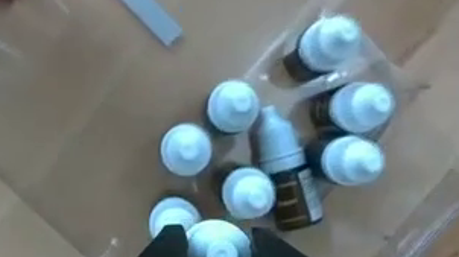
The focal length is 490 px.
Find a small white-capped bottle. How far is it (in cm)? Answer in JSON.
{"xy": [347, 158], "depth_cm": 16.8}
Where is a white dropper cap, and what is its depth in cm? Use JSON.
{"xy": [184, 149], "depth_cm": 16.6}
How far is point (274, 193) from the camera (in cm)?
18.8
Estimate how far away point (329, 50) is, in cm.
16.4
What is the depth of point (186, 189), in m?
0.206
